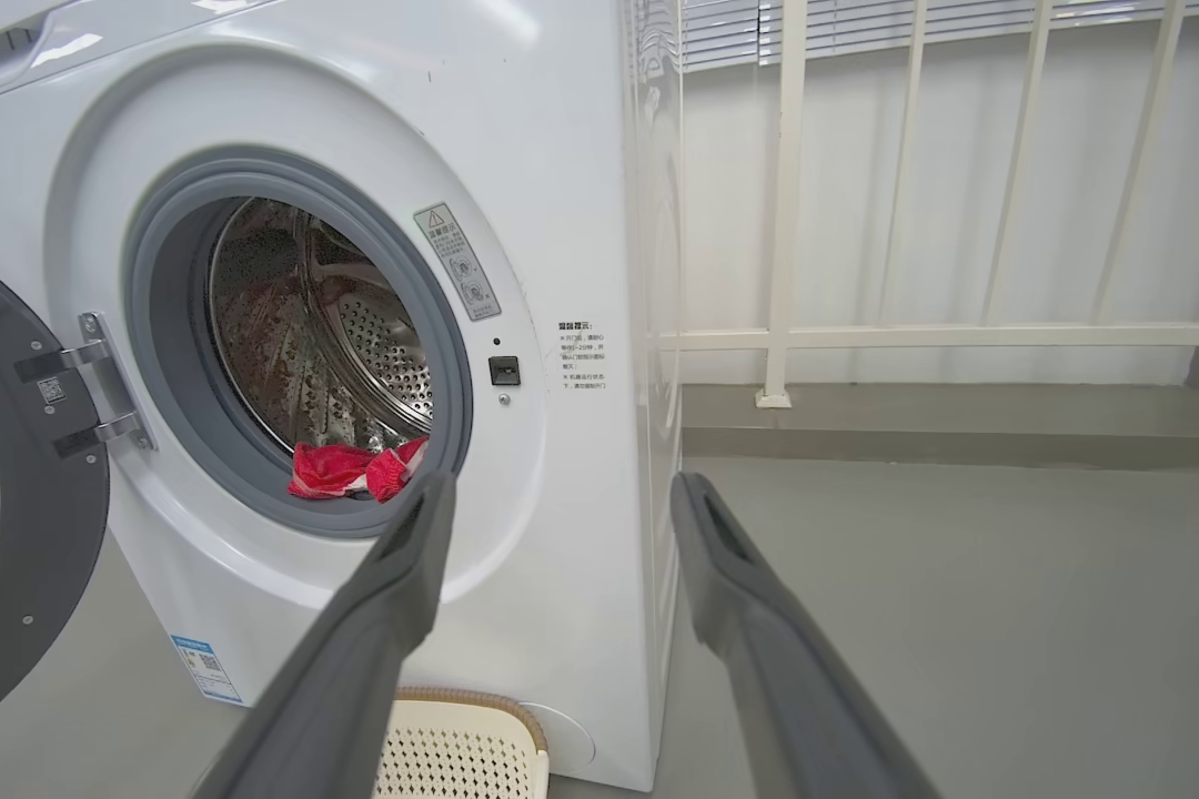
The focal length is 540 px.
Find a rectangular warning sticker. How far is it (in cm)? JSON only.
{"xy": [435, 220], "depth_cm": 37.3}
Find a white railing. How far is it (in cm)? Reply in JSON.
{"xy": [1081, 334], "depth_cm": 106.4}
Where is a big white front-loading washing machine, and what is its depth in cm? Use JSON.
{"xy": [321, 201], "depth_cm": 38.7}
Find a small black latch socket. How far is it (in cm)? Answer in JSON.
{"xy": [504, 367], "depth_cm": 40.8}
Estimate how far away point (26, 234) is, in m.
0.461
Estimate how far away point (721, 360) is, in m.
1.397
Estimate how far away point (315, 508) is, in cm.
55.3
